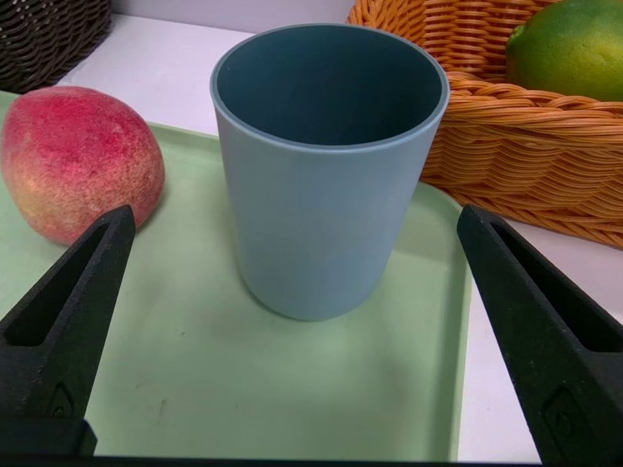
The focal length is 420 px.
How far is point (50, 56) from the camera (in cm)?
32.1
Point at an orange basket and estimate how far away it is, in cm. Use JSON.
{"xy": [553, 157], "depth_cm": 17.6}
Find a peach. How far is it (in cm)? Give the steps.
Pixel: (83, 167)
Opposite edges: (4, 180), (155, 139)
Apparent size = sqrt((155 - 4)**2 + (180 - 139)**2) = 156 px
Actual size ~ 7.0 cm
Distance = focal length * actual size / apparent size = 420 * 7.0 / 156 = 18.8 cm
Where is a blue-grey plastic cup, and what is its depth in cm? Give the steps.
Pixel: (331, 89)
Opposite edges: (253, 294), (353, 26)
Apparent size = sqrt((353 - 253)**2 + (294 - 26)**2) = 286 px
Actual size ~ 11.3 cm
Distance = focal length * actual size / apparent size = 420 * 11.3 / 286 = 16.6 cm
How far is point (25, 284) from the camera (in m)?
0.211
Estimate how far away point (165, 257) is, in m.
0.221
